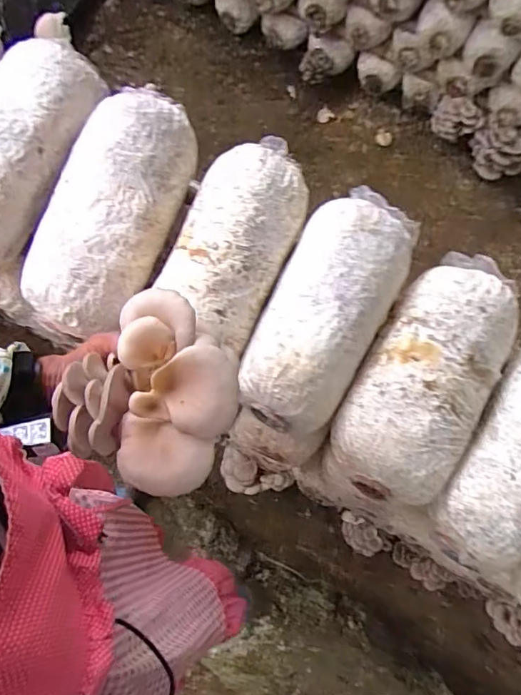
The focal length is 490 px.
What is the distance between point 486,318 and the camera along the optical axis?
0.637 m

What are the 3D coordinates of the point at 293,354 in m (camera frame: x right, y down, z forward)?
(0.040, 0.012, 0.607)

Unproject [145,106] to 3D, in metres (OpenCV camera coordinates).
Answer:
(-0.146, -0.299, 0.660)

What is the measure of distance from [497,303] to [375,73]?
52.44 inches

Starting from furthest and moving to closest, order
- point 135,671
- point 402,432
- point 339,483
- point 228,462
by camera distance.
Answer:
point 228,462
point 339,483
point 402,432
point 135,671

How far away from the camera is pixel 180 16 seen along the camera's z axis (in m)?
1.738

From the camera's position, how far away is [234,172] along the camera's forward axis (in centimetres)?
66.1

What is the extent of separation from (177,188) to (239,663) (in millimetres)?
1134

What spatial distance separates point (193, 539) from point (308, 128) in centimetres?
134.1

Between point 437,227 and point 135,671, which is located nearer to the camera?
point 135,671

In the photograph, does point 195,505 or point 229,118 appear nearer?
point 195,505

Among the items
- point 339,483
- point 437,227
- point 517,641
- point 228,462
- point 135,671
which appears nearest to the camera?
point 135,671

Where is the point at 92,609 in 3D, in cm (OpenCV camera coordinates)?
(-11.3, 17.7, 31.0)

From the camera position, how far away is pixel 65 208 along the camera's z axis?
0.652 m

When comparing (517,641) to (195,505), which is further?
(195,505)

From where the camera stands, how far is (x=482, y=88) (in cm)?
153.4

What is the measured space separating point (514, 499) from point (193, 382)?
445 millimetres

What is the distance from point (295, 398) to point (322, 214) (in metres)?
0.238

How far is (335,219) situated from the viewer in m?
0.645

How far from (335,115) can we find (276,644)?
63.34 inches

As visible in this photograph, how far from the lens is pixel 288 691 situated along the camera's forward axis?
3.786ft

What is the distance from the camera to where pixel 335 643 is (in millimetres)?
1164

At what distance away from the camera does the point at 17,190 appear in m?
0.676
